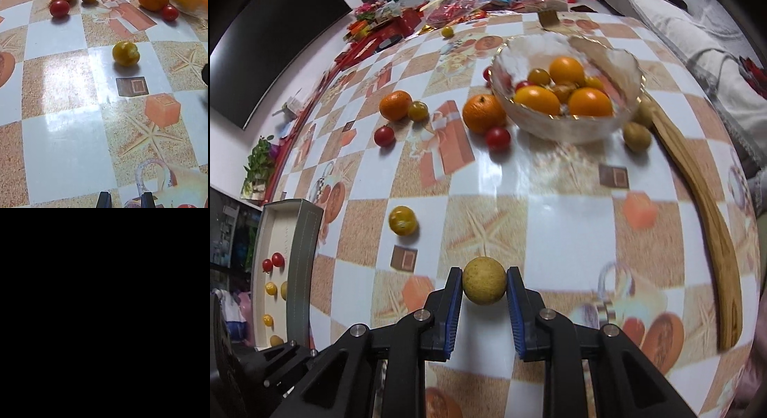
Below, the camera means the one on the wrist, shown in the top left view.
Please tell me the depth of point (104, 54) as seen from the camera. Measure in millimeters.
184 mm.
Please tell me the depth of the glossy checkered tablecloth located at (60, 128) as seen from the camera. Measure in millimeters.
146 mm.
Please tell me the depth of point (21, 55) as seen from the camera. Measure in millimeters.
188 mm.
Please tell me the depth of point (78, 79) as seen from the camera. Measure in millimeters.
169 mm.
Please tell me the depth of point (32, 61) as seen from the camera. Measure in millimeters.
181 mm.
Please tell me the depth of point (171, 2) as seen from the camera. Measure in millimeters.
220 mm.
